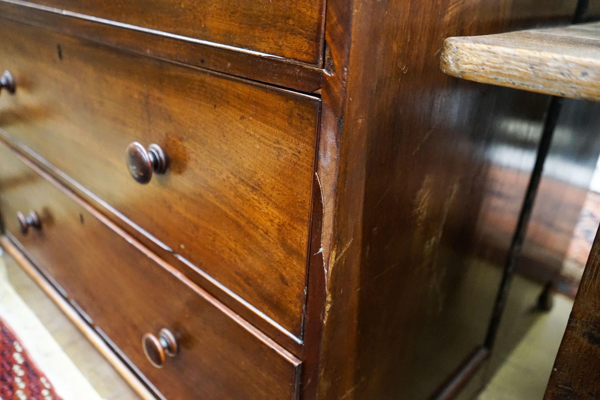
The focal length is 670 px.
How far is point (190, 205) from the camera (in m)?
0.79
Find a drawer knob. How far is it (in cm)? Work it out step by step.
Position in the image: (145, 161)
Edge pixels: (127, 160), (166, 164)
Apparent size = √((166 − 127)² + (164 − 160)²) = 39 px
True size ≈ 4.7 cm
Depth = focal length × true size / apparent size = 670 × 4.7 / 39 = 80.7 cm
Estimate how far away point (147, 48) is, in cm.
77.0
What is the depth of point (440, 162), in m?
0.78
